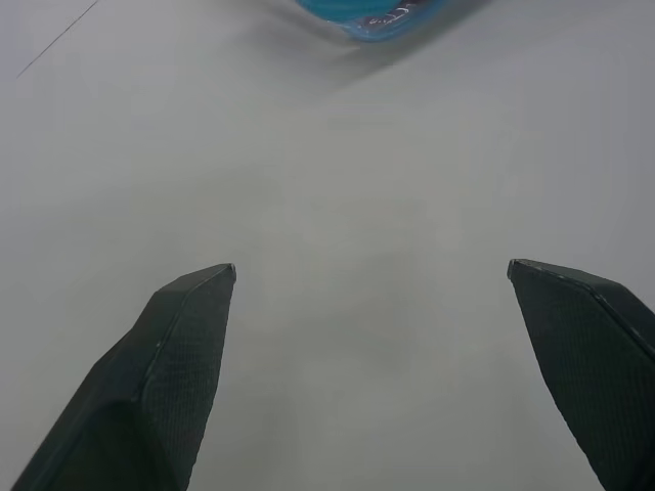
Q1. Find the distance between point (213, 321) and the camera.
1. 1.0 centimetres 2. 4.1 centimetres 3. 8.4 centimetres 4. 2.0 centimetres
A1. 3

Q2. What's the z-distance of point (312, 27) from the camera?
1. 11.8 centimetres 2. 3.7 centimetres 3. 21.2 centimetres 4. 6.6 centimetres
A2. 3

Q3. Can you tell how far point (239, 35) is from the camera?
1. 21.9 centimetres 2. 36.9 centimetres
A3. 1

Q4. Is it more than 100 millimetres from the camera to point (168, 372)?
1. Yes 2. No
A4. 2

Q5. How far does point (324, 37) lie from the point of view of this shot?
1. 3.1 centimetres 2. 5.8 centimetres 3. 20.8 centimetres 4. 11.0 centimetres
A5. 3

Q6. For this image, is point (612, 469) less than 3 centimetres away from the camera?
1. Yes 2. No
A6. 2

